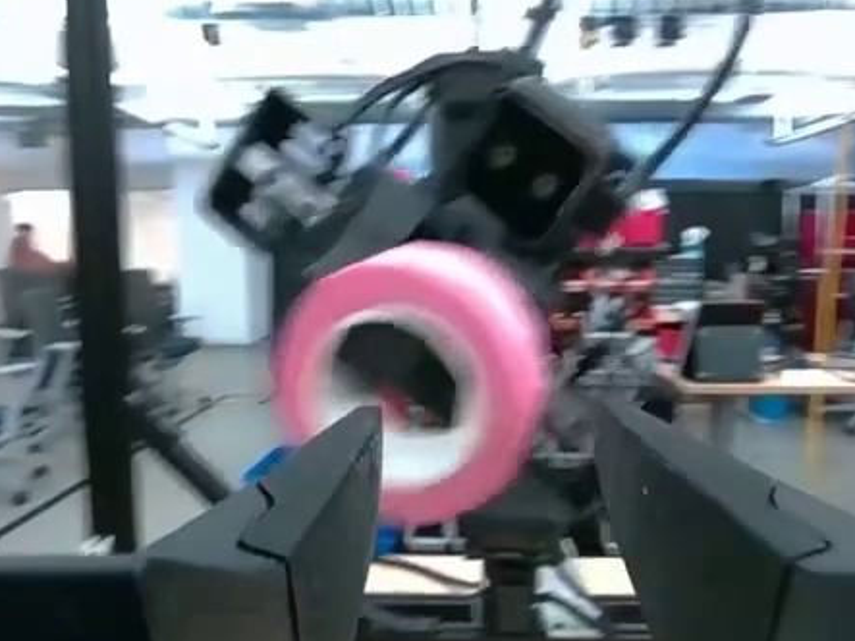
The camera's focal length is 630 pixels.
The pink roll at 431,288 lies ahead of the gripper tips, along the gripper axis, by 3.7 cm.
